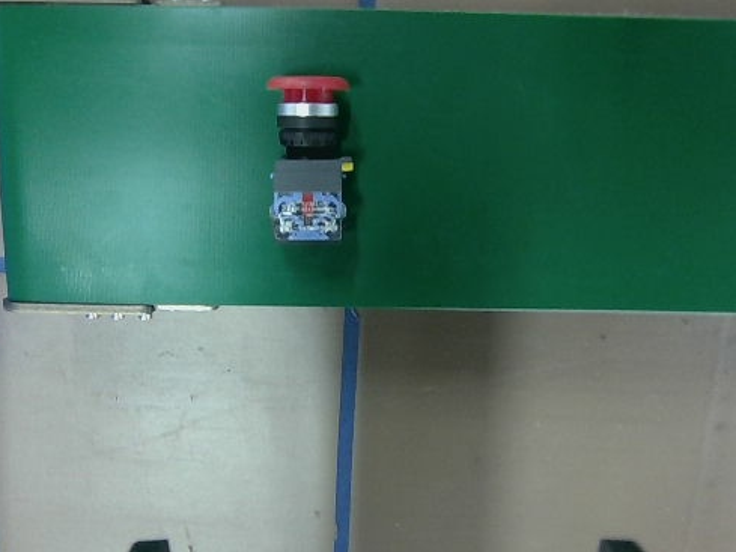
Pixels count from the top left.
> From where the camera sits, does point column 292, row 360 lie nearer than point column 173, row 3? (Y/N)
N
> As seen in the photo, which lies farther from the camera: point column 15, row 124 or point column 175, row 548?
Point column 175, row 548
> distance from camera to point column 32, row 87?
Around 14.1 inches
